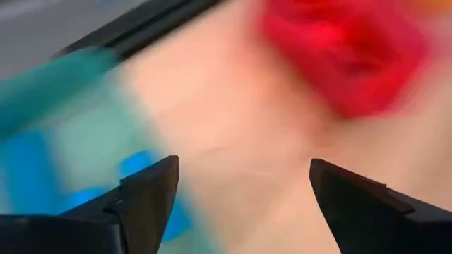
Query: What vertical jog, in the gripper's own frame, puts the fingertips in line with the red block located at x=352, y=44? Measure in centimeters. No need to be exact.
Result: Up: 6 cm
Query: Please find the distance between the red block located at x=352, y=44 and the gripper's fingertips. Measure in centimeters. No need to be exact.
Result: Roughly 21 cm
